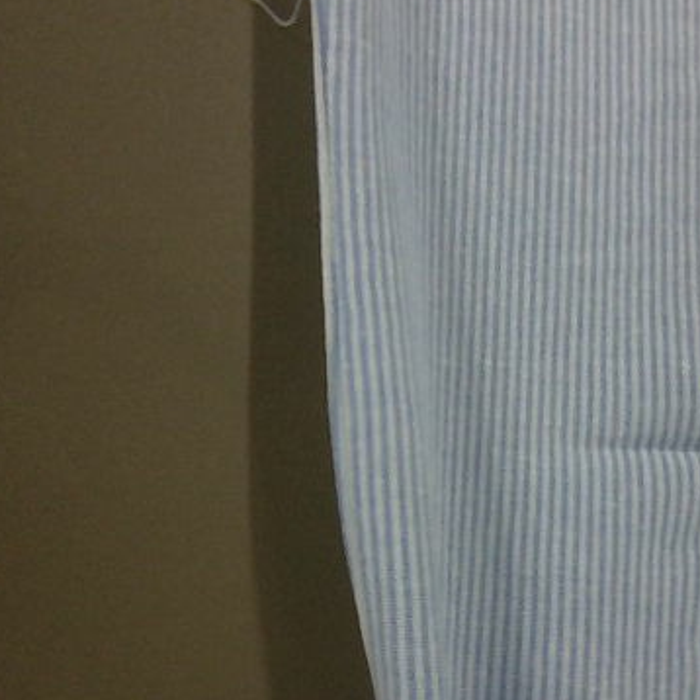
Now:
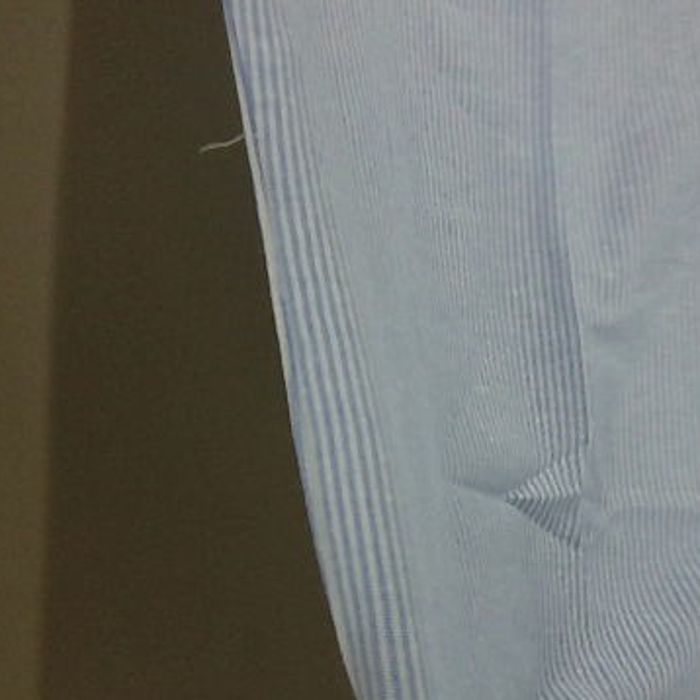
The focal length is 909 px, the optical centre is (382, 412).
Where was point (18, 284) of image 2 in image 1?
[190, 235]
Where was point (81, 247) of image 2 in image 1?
[265, 186]
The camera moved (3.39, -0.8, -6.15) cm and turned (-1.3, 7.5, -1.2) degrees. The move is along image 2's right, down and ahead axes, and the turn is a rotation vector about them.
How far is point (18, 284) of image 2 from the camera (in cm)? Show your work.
Same point in image 1: (190, 235)
Lens distortion: small
With the camera's turn undone = (190, 235) rotated by (1.3, -7.5, 1.2) degrees = (64, 201)
Parallax in y = 201 - 284 = -83 px
Pixels from centre = 201 - 412 = -211 px
Depth = (focal length * move down - pixels from centre * move ahead) / parallax = (909 * (-0.8) - (-211) * (-6.15)) / (-83) = (-727.2 - 1297.65) / (-83) = -2024.85 / (-83) = 24.4 cm
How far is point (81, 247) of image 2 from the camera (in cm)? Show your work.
Same point in image 1: (265, 186)
Lens distortion: small
With the camera's turn undone = (265, 186) rotated by (1.3, -7.5, 1.2) degrees = (145, 154)
Parallax in y = 154 - 247 = -93 px
Pixels from centre = 154 - 412 = -258 px
Depth = (focal length * move down - pixels from centre * move ahead) / parallax = (909 * (-0.8) - (-258) * (-6.15)) / (-93) = (-727.2 - 1586.7) / (-93) = -2313.9 / (-93) = 24.9 cm
